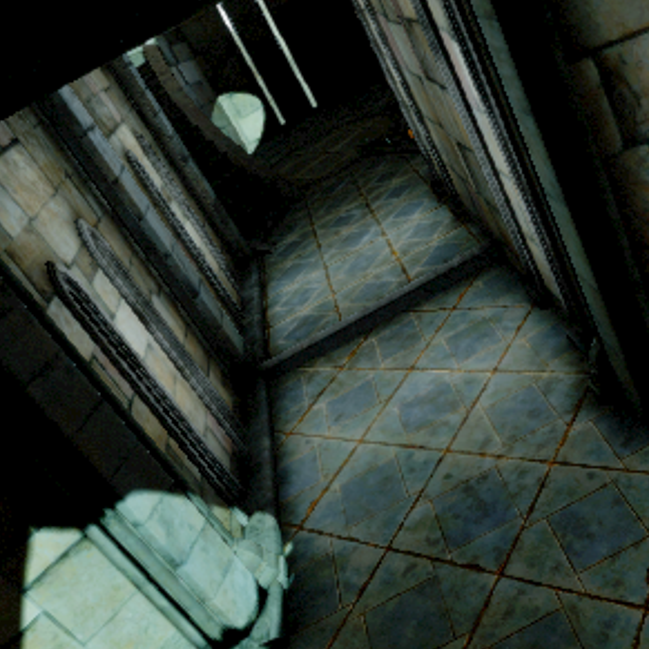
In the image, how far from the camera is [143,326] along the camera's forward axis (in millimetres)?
6171

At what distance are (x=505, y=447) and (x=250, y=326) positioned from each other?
4572 mm

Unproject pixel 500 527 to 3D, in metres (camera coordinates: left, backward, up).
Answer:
(-1.21, -4.76, -1.37)

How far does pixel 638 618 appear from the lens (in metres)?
3.77

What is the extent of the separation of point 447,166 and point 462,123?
2.50m

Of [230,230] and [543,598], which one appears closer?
[543,598]

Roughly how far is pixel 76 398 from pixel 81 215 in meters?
2.39

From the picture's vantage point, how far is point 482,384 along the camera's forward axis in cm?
609

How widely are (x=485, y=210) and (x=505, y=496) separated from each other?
3.53 m

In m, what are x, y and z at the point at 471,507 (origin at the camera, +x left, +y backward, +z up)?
(-1.07, -5.04, -1.30)

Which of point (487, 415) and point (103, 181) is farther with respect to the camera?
point (103, 181)

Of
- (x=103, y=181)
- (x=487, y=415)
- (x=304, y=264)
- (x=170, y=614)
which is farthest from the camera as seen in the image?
(x=304, y=264)

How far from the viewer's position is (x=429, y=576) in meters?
4.75

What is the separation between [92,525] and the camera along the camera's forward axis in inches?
171

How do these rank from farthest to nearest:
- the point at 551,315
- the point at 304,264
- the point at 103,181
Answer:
the point at 304,264
the point at 103,181
the point at 551,315

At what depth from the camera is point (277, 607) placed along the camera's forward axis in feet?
16.6

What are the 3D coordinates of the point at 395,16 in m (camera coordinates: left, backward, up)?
(-0.71, -6.78, 2.97)

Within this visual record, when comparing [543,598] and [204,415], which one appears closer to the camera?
[543,598]

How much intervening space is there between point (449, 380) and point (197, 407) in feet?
7.34

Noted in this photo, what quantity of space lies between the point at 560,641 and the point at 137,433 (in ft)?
9.33

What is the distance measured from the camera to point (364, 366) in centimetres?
732

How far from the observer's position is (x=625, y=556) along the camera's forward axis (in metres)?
4.10

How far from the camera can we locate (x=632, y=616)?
3.80m
